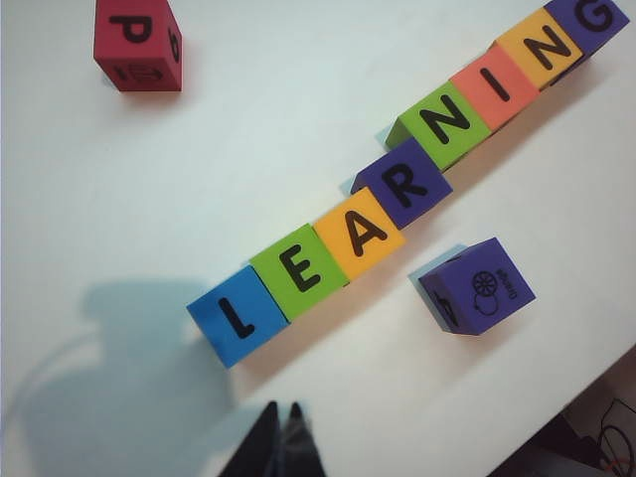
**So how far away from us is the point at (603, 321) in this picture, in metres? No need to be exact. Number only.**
0.37

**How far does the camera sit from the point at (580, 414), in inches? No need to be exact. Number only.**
47

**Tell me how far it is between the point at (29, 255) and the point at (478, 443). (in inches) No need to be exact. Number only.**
15

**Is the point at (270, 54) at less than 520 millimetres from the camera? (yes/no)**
Yes

